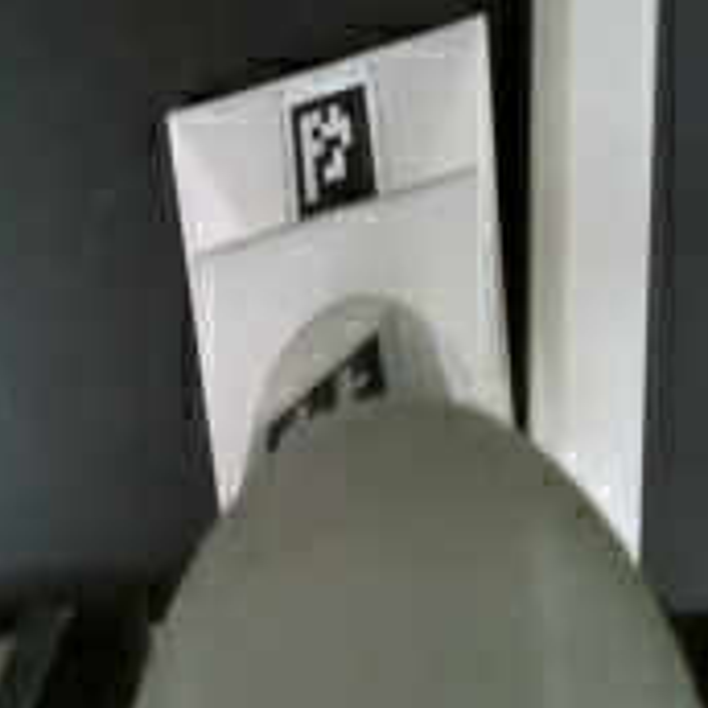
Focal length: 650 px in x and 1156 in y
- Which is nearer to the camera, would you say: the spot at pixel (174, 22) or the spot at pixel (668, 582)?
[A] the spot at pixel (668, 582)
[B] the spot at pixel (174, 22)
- B
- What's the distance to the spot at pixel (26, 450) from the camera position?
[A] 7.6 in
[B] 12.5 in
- A
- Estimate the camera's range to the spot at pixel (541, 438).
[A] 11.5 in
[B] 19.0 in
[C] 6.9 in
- C
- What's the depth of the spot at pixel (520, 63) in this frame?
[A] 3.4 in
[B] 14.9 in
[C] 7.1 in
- C
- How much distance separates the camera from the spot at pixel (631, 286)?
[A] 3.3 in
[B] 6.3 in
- B
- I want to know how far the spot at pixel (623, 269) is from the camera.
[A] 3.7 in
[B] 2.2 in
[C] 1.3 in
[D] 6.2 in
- D
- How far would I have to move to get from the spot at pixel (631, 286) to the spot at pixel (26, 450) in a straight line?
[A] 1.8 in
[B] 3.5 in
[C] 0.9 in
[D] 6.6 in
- D
